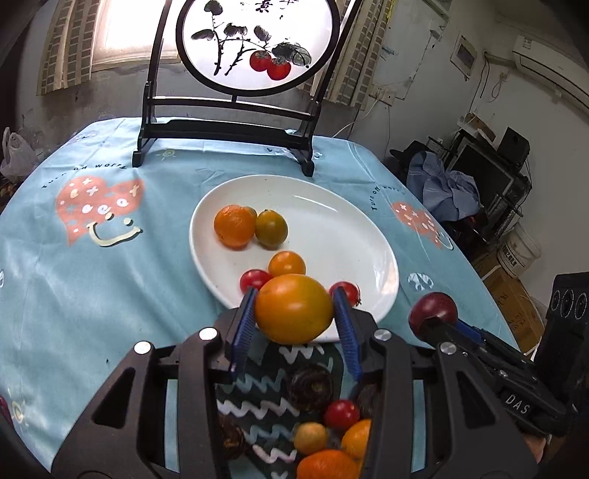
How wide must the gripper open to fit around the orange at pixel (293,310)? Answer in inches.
1.4 in.
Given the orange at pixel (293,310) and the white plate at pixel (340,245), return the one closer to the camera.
The orange.
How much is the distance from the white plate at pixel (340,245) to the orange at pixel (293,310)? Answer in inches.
9.0 in.
